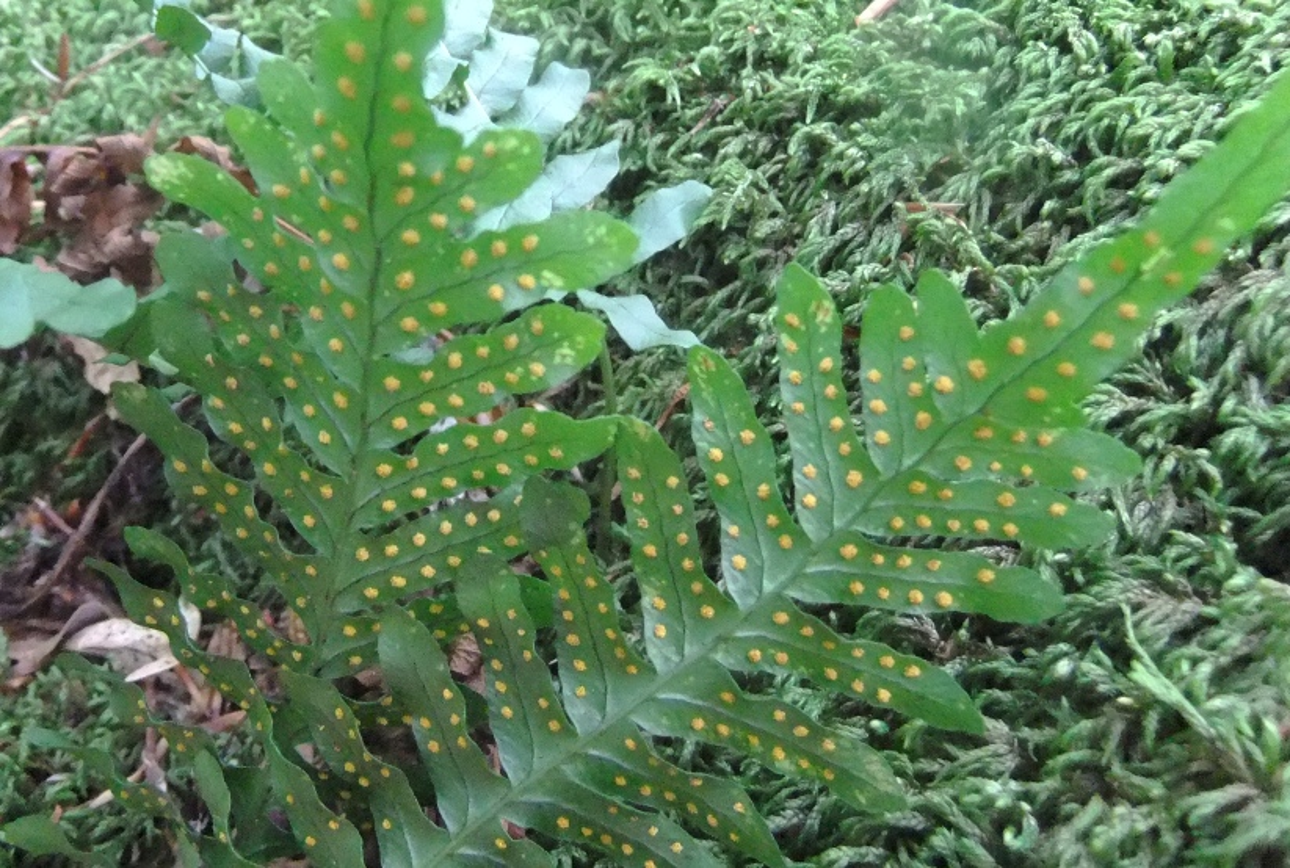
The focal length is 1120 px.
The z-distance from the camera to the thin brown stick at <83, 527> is 8.7 in.
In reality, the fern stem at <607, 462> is 0.1 in wide.
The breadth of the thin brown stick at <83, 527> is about 0.1 in.
